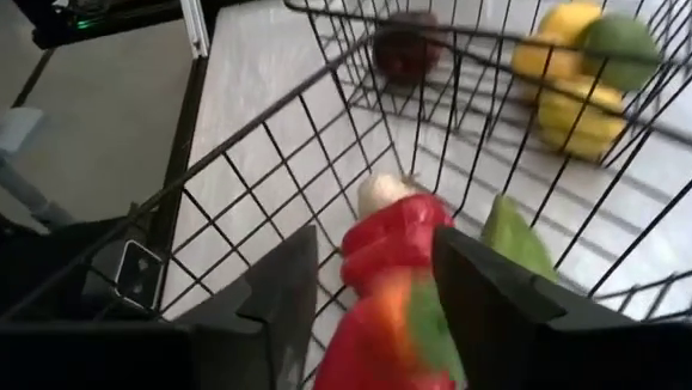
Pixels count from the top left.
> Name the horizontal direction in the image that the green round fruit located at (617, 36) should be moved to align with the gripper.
left
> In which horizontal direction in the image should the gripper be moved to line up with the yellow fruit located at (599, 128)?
right
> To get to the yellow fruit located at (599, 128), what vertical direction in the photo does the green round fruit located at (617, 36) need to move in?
down
